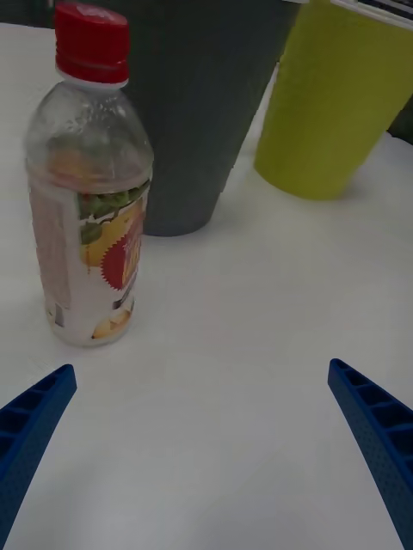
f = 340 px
[request] what is distance of the bottle at (85, 184) to the camera
Use centimetres. No need to be exact. Number only.
[reply] 17
[request] what is distance of pixel (194, 289) to the camera
Use centimetres. No need to be exact. Number only.
[reply] 33
[request] what is distance of pixel (220, 245) to the camera
Use centimetres. No need to be exact. Number only.
[reply] 39
[request] what is distance of pixel (227, 493) to the camera
Use centimetres. No need to be exact. Number only.
[reply] 21
[request] what is distance of pixel (133, 520) to the camera
Use centimetres. No need to be exact. Number only.
[reply] 20
[request] what is distance of pixel (312, 516) to the camera
Use centimetres. No need to be exact. Number only.
[reply] 21
[request] Estimate the distance between the camera and pixel (207, 344). Use centimetres. No need to be exact. Number only.
[reply] 29
[request] Between pixel (194, 289) and the bottle at (85, 184), how far is it, in centimetres? No need to be exact. Number only.
[reply] 18
